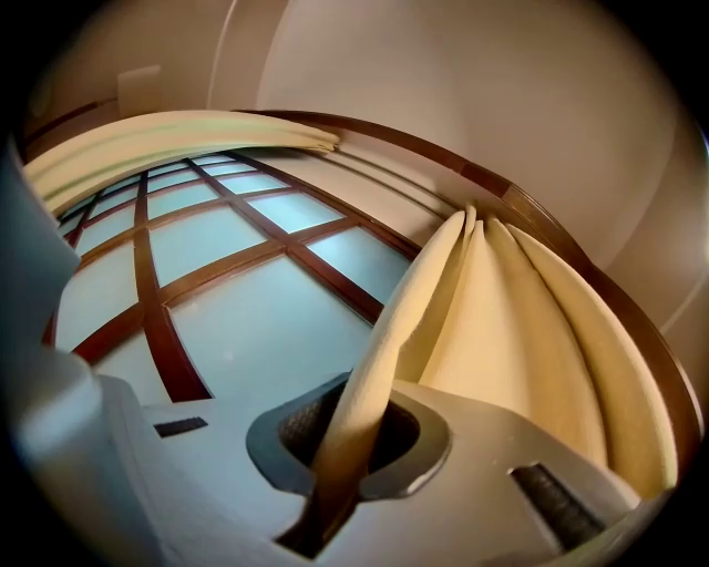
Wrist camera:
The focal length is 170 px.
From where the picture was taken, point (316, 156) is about 89.8 cm away.
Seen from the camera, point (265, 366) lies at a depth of 16.9 cm.
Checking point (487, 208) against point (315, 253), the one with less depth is point (315, 253).
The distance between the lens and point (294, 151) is 95.0 cm.
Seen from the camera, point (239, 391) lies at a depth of 13.9 cm.
